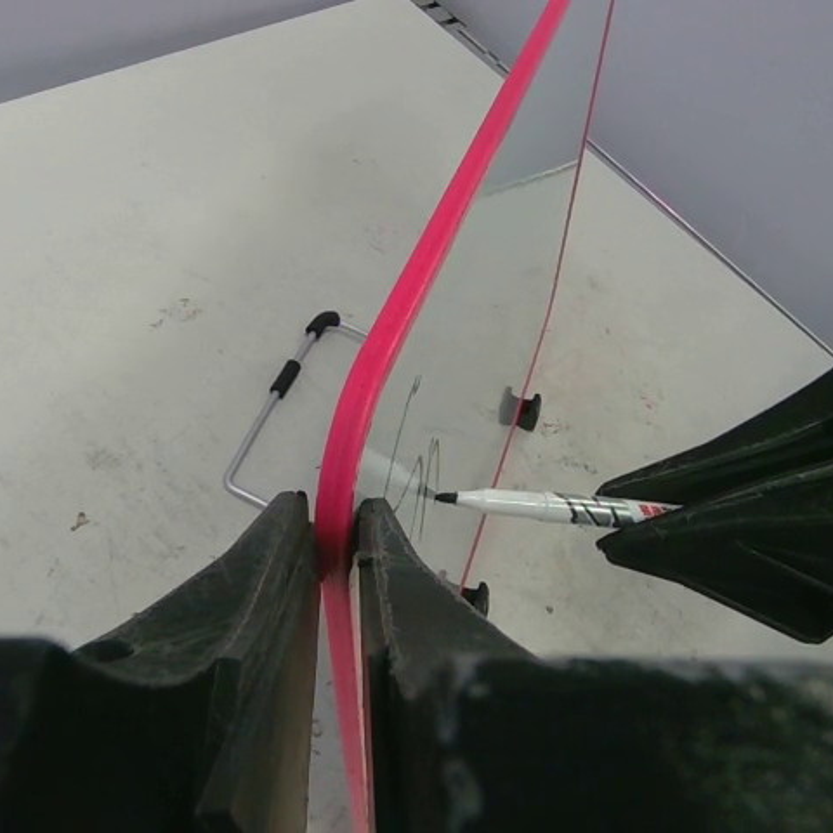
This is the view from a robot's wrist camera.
Operator: Give the depth of the marker at (611, 512) relative to the camera.
Robot: 23.9 centimeters.
Operator: Tell me whether the marker at (611, 512) is left or right of the end effector.
Robot: Going by the photo, right.
